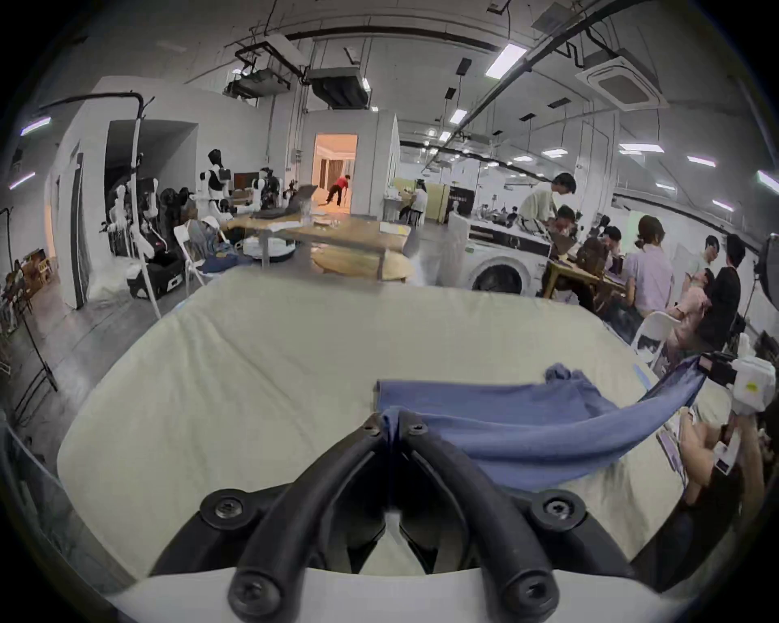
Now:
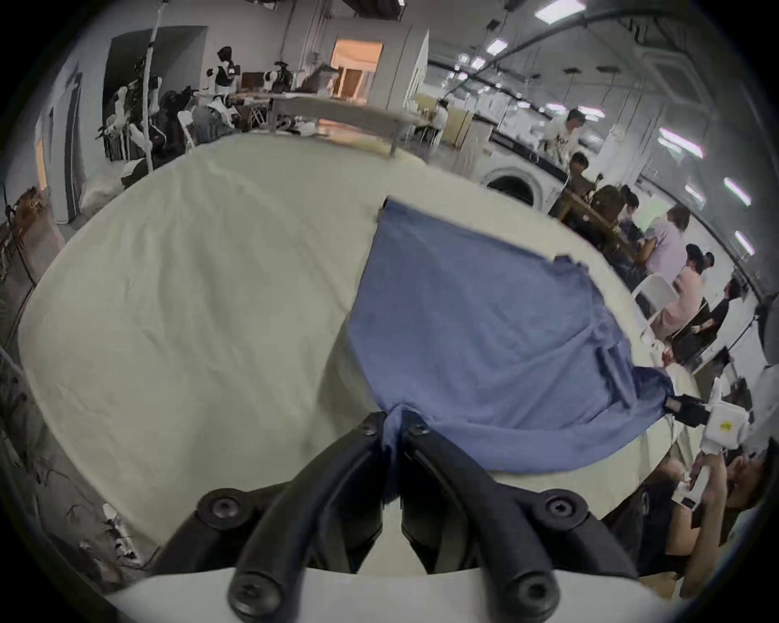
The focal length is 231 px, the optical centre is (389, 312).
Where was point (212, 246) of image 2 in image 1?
[240, 457]
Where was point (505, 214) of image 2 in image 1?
[495, 331]
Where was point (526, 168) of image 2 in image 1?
[509, 254]
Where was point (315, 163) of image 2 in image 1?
[309, 323]
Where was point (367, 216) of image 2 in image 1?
[364, 405]
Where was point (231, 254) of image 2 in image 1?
[259, 468]
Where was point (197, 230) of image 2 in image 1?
[221, 435]
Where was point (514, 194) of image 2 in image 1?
[502, 280]
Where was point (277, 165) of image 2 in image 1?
[274, 332]
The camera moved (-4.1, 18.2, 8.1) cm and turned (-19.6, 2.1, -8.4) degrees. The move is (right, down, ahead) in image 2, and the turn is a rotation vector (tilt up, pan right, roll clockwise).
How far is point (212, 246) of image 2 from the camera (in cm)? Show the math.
Same point in image 1: (240, 457)
Lens distortion: too large to triangulate
Depth by eye ~ 24.2 cm
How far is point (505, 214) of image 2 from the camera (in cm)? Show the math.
Same point in image 1: (495, 331)
Lens distortion: too large to triangulate
Depth by eye ~ 65.7 cm
